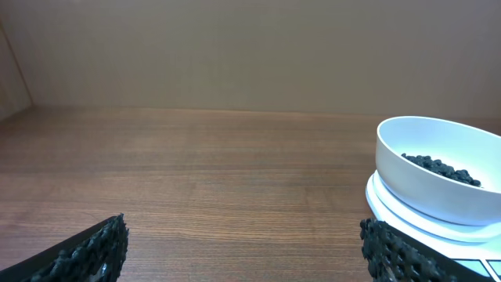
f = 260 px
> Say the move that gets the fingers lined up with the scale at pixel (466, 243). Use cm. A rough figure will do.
right 23 centimetres and down 14 centimetres
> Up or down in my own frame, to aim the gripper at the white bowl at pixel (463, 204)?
down
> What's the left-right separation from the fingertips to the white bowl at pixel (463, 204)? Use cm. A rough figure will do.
right 20 centimetres
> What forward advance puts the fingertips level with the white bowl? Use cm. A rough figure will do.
approximately 12 centimetres
